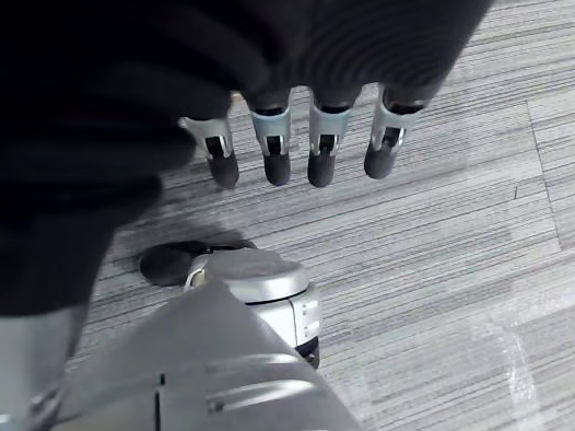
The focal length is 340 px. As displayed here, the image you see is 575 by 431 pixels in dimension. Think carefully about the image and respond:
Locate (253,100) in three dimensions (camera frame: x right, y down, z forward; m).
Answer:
(-0.012, -0.040, 0.121)

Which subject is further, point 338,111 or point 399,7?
point 338,111

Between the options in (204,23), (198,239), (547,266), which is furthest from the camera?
(547,266)

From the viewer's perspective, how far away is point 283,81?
0.093 meters

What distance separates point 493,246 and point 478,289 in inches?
3.47

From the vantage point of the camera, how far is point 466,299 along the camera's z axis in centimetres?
67.1

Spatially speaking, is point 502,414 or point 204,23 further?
point 502,414

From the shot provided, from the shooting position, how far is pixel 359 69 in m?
0.090

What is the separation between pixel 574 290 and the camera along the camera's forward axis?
2.326 feet

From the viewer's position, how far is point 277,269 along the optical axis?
0.313 meters

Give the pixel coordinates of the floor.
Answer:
(435,258)

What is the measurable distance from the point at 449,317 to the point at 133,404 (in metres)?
0.656

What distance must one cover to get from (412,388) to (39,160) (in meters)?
0.724

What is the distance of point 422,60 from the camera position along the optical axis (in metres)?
0.089

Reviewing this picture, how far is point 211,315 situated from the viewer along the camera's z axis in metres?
0.200

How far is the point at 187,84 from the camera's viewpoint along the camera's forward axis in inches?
2.52

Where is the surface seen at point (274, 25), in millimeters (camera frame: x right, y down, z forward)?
(-2, -35, 66)

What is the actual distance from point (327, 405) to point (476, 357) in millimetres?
657
